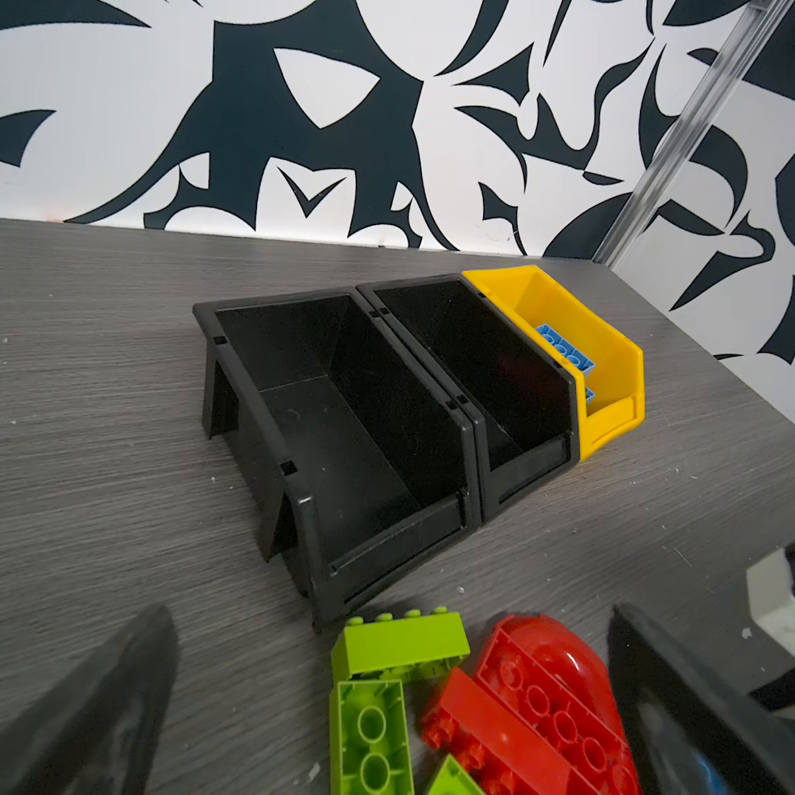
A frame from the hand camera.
Q1. vertical distance from gripper axis to the lime green lego at (368, 705) (tool frame)?
1: down: 5.0 in
2: up: 5.0 in
A1. 1

Q2. do i go right to grab the black bin at (346, 432)?
1: No
2: Yes
A2. 1

Q3. If I wanted my jaws lined up with the lime green lego at (368, 705), how far would I slide sideways?
A3. Left: 0.3 in

Q4. How far left or right should I steer the arm to line up with the yellow bin at (523, 291)?
1: right: 6.1 in
2: left: 6.1 in
A4. 1

Q5. How much reach is still needed along the approach axis to get level with the lime green lego at (368, 705)?
1: 4.1 in
2: 2.3 in
A5. 2

